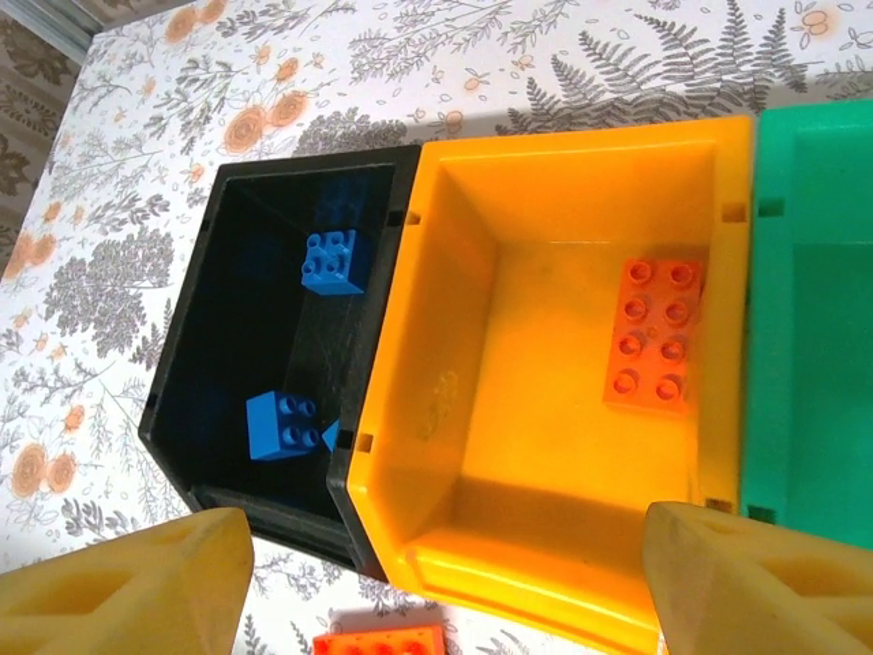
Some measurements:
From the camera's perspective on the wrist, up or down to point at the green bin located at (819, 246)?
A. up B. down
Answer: A
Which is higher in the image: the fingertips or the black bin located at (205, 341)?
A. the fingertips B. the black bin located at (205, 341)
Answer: B
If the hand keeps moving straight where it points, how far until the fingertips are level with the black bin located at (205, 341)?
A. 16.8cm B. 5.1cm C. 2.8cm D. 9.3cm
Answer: A
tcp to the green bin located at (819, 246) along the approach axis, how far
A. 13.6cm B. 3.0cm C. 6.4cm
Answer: A
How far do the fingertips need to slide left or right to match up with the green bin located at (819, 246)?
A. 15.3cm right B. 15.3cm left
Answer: A
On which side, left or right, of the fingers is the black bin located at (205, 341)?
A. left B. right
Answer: A
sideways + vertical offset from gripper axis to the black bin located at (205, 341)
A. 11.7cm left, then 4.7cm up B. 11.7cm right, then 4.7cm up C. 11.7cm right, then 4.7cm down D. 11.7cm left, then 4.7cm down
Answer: D
